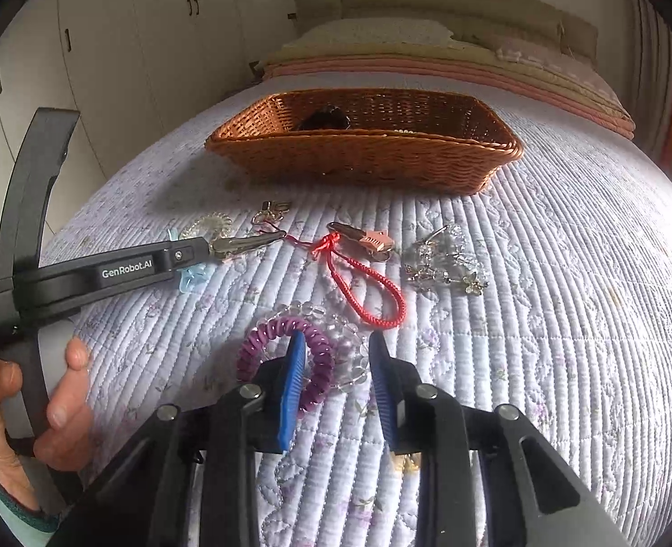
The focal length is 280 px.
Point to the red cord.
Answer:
[367,291]

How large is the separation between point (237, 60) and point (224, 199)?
1.956 m

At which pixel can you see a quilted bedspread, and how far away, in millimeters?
(542, 296), 153 millimeters

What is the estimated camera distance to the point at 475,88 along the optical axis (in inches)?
27.00

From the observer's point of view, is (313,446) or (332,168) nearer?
(313,446)

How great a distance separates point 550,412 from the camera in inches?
4.09

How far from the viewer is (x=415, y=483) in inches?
3.77

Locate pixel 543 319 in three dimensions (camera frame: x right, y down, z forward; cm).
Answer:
(13.5, 3.0, 14.2)

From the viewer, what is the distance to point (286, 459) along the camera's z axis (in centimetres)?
10.8

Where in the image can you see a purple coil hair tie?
[317, 341]

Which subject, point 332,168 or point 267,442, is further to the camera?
point 332,168

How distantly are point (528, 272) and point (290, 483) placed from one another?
7.90 inches

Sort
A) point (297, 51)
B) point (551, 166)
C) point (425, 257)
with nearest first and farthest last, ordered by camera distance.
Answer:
point (425, 257) < point (551, 166) < point (297, 51)

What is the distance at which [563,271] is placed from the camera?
165mm

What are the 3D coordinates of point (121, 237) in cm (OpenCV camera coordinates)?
(-24.6, -4.1, 24.5)

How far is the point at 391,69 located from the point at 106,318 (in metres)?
1.133

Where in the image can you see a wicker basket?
(367,161)

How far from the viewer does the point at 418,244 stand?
196 millimetres

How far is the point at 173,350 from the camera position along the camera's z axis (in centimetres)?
15.3

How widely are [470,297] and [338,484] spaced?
132 millimetres

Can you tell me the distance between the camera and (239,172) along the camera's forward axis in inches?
11.74
